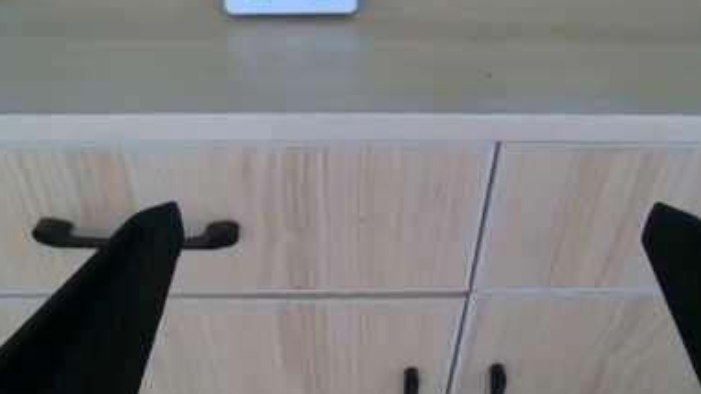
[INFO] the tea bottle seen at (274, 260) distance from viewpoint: not visible
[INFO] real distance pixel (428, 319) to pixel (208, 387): 20 centimeters
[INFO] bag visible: no
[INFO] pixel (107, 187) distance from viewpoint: 37 centimeters
